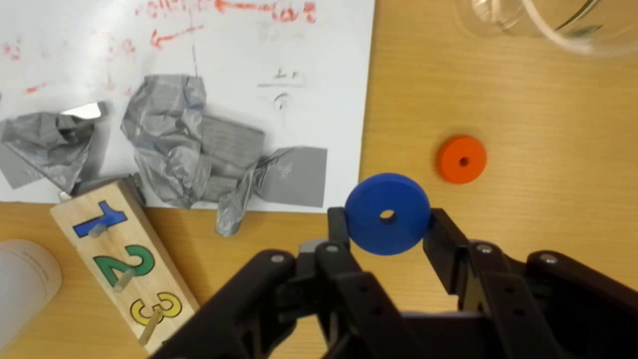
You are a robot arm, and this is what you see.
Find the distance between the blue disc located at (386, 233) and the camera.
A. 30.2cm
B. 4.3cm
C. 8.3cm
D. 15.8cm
D. 15.8cm
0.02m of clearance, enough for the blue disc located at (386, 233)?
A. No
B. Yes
A. No
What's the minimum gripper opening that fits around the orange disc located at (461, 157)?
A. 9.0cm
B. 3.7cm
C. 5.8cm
B. 3.7cm
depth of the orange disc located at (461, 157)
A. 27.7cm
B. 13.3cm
A. 27.7cm
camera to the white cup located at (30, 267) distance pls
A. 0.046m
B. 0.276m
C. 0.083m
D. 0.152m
B. 0.276m
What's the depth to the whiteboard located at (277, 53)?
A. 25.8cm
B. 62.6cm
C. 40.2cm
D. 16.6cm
A. 25.8cm
